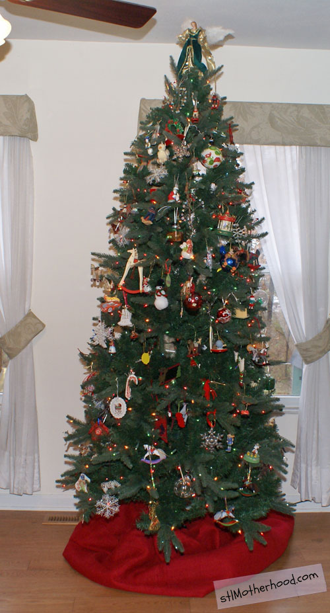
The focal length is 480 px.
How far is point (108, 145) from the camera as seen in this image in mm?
3033

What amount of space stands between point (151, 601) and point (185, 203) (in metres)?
1.87

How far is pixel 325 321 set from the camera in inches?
122

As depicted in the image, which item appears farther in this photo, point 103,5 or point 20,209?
point 20,209

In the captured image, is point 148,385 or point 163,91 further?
point 163,91

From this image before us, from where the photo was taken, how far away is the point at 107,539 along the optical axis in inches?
99.9

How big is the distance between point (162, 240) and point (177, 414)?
2.69 feet

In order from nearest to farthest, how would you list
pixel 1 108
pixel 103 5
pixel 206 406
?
pixel 103 5
pixel 206 406
pixel 1 108

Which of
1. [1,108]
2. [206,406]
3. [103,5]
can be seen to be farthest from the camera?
[1,108]

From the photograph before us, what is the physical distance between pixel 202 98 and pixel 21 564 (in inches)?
99.7

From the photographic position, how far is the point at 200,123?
231 cm

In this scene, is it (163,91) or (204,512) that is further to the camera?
(163,91)

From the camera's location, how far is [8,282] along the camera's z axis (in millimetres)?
3021

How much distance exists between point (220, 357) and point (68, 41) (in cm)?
215

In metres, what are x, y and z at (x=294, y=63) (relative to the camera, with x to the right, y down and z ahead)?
(0.81, -1.52, 3.03)

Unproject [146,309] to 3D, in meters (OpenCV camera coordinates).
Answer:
(-0.09, 0.02, 2.40)

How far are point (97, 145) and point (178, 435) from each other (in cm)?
184

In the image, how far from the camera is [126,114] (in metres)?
3.01

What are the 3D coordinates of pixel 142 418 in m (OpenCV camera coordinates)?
(-0.11, 0.55, 2.38)

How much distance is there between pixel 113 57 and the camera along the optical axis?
2990mm

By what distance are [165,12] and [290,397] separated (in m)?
2.43

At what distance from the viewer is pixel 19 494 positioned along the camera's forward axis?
305cm

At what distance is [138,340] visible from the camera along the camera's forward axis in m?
2.43
